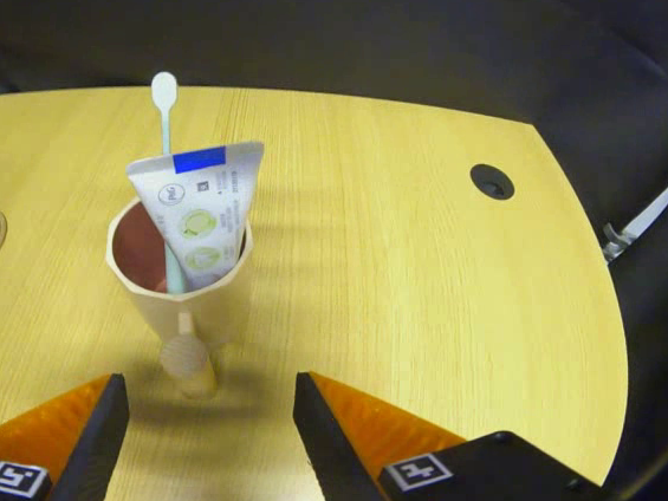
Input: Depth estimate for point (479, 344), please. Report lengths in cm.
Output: 28.5
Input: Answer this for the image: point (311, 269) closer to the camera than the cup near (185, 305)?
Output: No
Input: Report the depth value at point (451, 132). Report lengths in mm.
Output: 438
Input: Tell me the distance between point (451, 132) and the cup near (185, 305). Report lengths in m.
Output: 0.397
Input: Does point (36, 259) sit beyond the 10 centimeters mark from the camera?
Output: Yes
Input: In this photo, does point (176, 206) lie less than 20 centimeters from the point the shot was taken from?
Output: Yes
